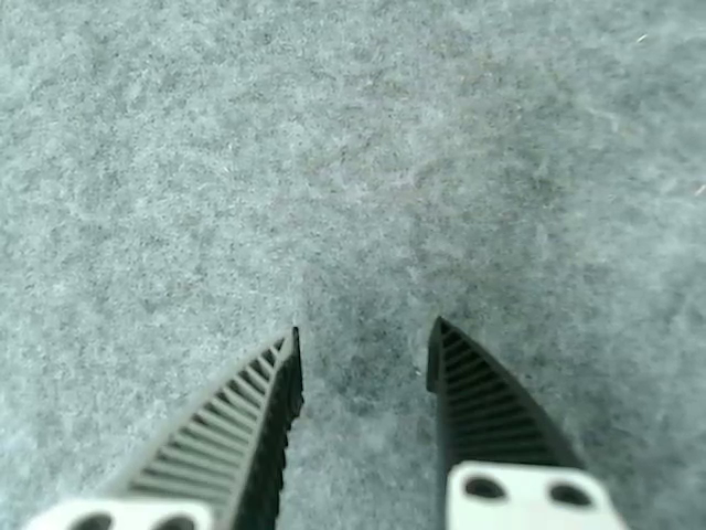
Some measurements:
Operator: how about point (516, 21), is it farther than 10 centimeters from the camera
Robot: Yes
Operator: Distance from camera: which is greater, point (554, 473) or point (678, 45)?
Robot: Point (678, 45)
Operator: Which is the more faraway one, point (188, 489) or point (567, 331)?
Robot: Point (567, 331)
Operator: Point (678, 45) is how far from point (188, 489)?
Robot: 16.6 centimeters
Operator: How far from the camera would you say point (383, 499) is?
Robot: 12.7 centimeters
